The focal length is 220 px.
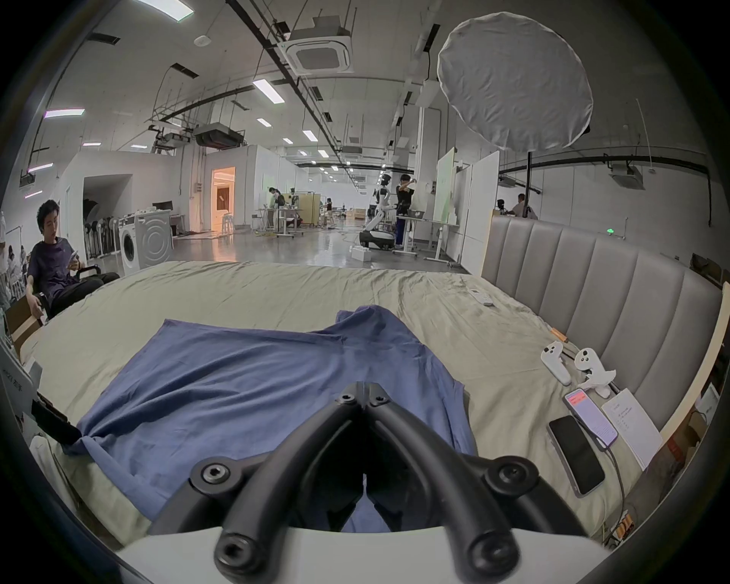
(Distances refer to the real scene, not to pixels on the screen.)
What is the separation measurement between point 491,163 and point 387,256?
7.627ft

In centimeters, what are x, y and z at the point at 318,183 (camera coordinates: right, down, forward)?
(-165.4, -386.3, 695.0)

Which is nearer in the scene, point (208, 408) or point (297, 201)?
point (208, 408)

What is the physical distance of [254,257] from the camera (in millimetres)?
3393

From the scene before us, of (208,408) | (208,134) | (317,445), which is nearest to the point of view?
(317,445)

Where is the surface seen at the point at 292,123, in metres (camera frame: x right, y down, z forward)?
(-2.525, -5.838, 5.680)

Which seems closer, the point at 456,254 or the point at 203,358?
the point at 203,358

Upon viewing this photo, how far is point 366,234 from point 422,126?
12.770 ft

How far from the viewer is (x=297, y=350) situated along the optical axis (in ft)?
1.370

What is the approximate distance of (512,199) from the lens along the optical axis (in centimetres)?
701.2

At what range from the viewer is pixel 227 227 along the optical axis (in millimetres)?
5471

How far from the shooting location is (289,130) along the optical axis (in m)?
5.985

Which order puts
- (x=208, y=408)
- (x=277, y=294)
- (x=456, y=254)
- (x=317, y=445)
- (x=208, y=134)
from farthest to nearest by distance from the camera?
(x=208, y=134)
(x=456, y=254)
(x=277, y=294)
(x=208, y=408)
(x=317, y=445)

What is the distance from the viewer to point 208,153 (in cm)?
520.7

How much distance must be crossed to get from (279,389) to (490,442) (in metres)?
0.345

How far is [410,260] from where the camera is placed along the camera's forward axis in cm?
365.6

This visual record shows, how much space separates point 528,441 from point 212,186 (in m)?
8.737

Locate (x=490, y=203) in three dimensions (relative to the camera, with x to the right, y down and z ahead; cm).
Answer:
(158.0, -112.4, 229.0)

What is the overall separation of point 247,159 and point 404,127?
5.297 metres

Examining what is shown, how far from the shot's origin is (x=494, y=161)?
6.772ft

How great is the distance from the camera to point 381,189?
3.940 meters

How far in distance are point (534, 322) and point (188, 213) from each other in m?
8.389
